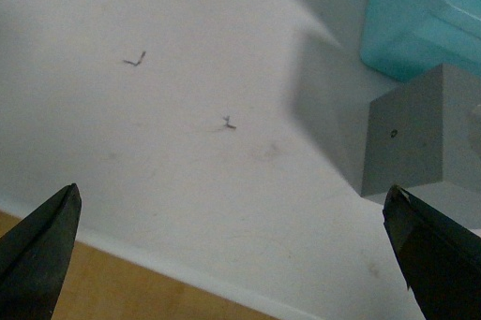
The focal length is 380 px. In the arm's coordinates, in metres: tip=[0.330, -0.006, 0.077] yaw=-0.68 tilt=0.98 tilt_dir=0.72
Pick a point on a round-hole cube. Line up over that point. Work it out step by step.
Round-hole cube: at (426, 151)
Where the gripper would land: (135, 244)
Offset right in the image ≈ 0.179 m
Offset up in the image ≈ 0.060 m
Image right, in the arm's axes = (cos(yaw), sin(yaw)) = (cos(-0.68), sin(-0.68)) = (0.778, -0.629)
Image up, in the arm's axes = (-sin(yaw), cos(yaw)) = (0.629, 0.778)
Move = offset right × image right + offset up × image up = 0.179 × (0.778, -0.629) + 0.060 × (0.629, 0.778) = (0.177, -0.066) m
Goal = tip + move = (0.330, -0.006) + (0.177, -0.066) = (0.507, -0.072) m
Distance to move = √(0.177² + (-0.066)²) = 0.189 m
Lined up already (within 0.02 m)? 0.189 ≥ 0.02, so no
